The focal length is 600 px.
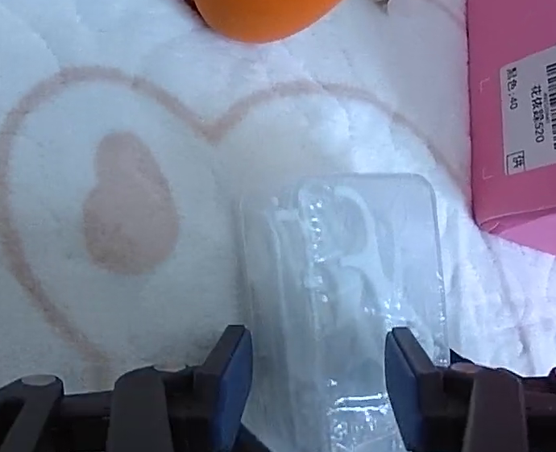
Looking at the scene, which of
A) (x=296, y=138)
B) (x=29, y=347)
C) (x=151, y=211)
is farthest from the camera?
(x=296, y=138)

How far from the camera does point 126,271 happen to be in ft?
0.501

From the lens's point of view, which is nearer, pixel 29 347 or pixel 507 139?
pixel 29 347

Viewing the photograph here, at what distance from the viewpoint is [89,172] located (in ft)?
0.495

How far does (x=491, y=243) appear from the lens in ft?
0.814

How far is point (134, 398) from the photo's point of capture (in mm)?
93

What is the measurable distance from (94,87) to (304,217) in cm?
6.7

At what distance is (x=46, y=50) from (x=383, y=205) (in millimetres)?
103

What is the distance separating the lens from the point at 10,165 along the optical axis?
0.139m

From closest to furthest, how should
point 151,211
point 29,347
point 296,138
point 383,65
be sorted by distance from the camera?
point 29,347
point 151,211
point 296,138
point 383,65

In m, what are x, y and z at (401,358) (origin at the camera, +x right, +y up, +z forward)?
(0.026, -0.028, 0.125)

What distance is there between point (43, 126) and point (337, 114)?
0.333 feet

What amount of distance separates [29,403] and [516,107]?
21.1 cm

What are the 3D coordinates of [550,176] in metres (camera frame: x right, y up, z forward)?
(0.102, 0.018, 0.210)

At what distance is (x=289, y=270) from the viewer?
15.6cm

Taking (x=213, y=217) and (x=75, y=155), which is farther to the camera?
(x=213, y=217)

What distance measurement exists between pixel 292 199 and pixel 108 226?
0.160 ft

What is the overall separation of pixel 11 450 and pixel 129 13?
0.130 m

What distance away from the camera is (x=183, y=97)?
0.171m

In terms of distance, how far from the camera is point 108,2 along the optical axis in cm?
16.1

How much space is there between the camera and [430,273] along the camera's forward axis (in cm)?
17.2

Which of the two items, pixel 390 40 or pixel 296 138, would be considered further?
pixel 390 40

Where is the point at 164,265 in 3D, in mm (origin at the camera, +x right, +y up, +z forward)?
(-30, -11, 160)
